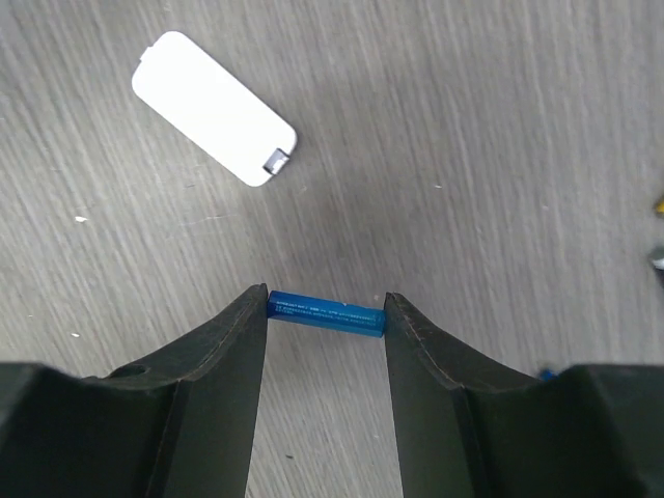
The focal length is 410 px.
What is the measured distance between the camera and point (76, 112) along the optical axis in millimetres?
147

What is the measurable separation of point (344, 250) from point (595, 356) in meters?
0.13

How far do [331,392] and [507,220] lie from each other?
4.25 inches

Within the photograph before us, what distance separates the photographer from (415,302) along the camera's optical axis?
6.95 inches

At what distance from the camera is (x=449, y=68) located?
15.5 centimetres

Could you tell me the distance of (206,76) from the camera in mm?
146

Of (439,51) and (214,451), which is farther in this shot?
(439,51)

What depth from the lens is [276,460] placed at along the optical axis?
7.43 inches

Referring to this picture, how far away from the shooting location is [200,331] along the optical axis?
99 millimetres

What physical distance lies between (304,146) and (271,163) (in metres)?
0.02

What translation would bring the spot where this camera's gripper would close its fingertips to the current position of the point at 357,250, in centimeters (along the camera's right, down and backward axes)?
(1.3, -1.7, -2.0)

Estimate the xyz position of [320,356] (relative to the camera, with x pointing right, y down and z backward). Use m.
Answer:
(-0.006, 0.047, -0.178)

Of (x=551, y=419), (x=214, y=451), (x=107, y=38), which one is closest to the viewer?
(x=551, y=419)

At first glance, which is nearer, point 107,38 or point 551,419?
point 551,419

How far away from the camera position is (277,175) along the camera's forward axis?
15.9 cm

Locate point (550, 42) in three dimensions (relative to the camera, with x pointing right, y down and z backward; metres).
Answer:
(0.084, -0.080, -0.157)

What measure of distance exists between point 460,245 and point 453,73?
6.9cm

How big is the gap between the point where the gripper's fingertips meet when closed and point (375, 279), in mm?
31

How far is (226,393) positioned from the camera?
0.09 m

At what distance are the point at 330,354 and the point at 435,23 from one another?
5.50 inches

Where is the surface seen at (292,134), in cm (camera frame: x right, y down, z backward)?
(-1.5, -4.2, -14.9)

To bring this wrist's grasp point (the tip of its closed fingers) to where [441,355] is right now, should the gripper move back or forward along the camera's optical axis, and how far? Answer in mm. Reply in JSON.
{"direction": "back", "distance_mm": 63}

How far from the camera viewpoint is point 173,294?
166 mm

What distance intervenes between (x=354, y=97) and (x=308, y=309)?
82mm

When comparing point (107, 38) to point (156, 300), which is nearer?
point (107, 38)

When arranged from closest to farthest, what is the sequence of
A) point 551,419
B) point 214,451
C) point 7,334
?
point 551,419, point 214,451, point 7,334

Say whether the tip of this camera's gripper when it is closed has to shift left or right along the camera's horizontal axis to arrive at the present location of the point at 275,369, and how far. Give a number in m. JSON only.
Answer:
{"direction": "left", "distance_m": 0.023}
